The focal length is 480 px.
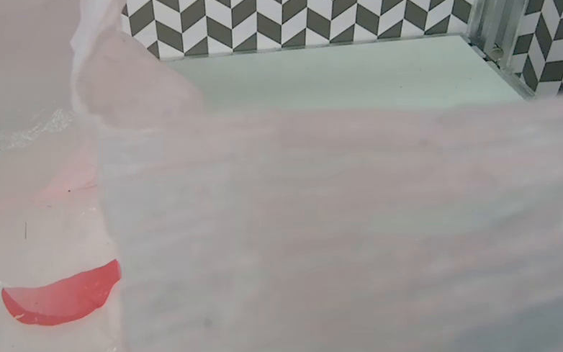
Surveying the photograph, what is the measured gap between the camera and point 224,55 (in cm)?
42.3

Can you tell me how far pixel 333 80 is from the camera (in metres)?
0.412

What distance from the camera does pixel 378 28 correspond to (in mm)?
465

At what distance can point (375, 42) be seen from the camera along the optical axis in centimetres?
46.6

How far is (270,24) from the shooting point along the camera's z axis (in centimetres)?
43.8

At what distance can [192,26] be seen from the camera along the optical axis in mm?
420
